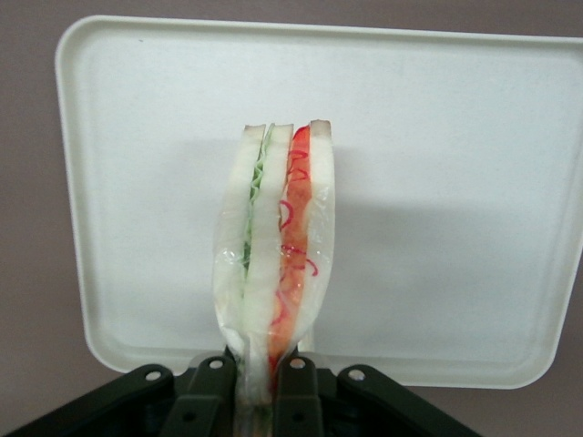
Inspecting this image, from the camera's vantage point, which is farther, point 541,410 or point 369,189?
point 541,410

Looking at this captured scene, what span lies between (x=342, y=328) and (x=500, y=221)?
0.148 meters

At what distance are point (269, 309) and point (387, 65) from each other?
19.1 cm

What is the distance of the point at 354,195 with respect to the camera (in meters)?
0.263

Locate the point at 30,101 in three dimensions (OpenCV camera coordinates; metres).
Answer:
(-0.187, -0.087, 0.250)

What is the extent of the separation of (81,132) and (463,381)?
35.9 cm

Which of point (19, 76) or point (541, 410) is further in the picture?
point (541, 410)

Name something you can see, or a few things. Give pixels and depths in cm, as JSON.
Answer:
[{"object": "tray", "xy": [455, 181], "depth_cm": 25.9}]

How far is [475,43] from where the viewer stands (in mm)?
236

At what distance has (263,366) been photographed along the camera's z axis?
12.9 cm

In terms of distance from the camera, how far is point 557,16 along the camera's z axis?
23.2 centimetres

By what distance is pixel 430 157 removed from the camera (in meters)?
0.255

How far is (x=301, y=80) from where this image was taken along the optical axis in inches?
9.59

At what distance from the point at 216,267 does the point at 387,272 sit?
0.170 meters

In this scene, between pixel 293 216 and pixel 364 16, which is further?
pixel 364 16

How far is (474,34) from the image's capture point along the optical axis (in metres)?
0.232

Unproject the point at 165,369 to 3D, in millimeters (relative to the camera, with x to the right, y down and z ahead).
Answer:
(-42, 47, 114)

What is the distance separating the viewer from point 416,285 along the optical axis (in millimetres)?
280
